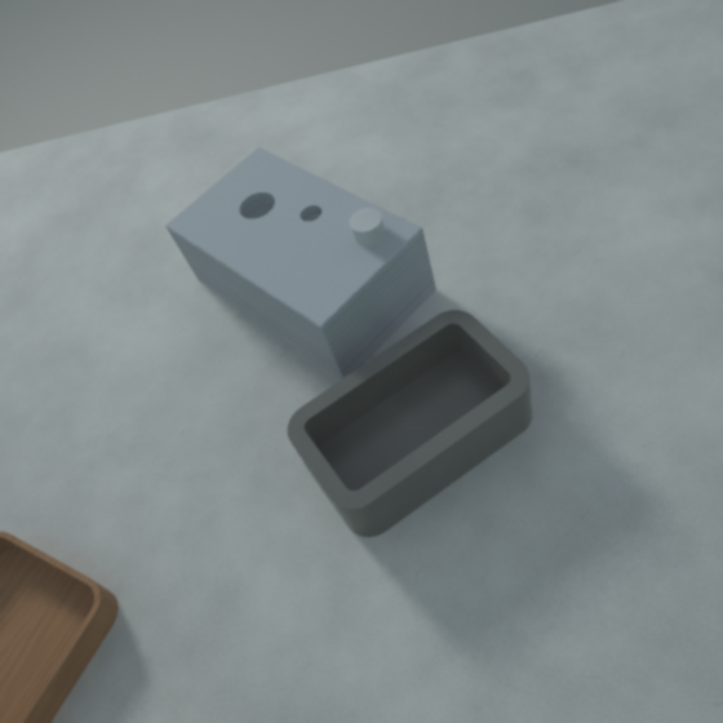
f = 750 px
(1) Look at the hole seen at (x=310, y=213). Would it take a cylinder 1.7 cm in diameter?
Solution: No.
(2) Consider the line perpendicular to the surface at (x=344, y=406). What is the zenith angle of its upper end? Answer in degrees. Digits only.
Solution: 90
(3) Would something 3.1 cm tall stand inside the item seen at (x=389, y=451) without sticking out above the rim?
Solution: No.
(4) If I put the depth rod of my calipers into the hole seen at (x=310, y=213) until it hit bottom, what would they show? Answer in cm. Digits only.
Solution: 0.6
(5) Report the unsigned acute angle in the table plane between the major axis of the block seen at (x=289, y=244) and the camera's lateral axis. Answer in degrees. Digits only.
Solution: 43
